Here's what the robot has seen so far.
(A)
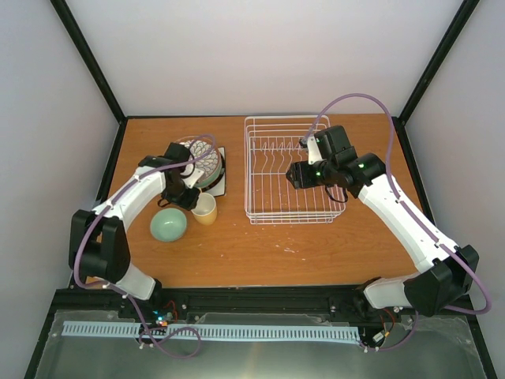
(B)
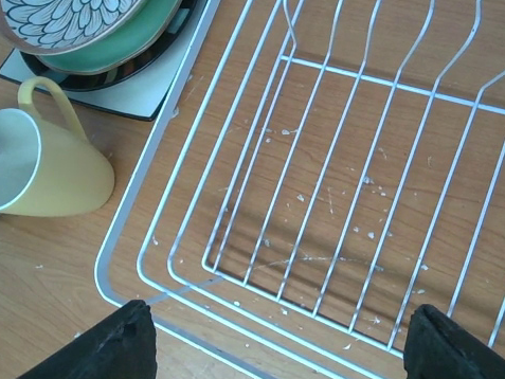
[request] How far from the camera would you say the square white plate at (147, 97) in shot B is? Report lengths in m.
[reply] 0.386m.
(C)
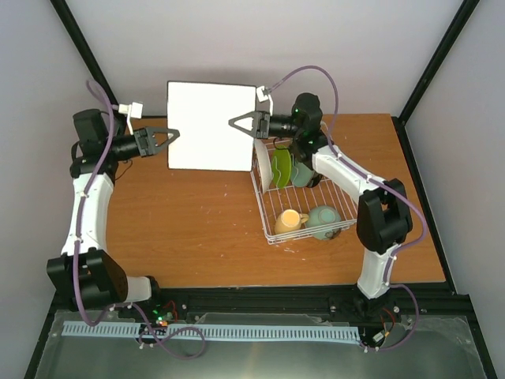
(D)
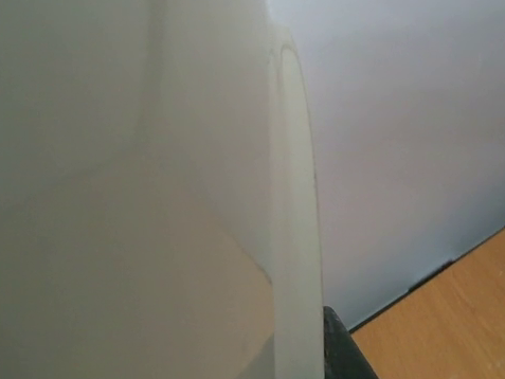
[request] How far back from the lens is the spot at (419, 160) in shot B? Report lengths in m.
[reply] 0.316m.
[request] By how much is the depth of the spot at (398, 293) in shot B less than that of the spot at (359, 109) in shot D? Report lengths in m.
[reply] 0.303m.
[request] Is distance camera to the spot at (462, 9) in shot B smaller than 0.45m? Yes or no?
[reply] Yes.
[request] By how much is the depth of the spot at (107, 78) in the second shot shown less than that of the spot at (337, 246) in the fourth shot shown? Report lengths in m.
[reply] 0.309m.
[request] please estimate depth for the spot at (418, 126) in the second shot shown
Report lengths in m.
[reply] 0.321m.
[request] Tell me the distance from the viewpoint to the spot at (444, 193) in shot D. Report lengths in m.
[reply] 0.641m.
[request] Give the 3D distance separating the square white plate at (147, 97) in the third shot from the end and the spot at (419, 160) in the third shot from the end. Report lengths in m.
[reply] 0.246m.
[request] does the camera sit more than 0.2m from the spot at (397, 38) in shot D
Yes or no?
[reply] Yes.
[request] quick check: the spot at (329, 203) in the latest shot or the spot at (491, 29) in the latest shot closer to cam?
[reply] The spot at (491, 29) in the latest shot.
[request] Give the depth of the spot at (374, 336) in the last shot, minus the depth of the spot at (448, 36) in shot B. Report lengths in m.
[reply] 0.294m.
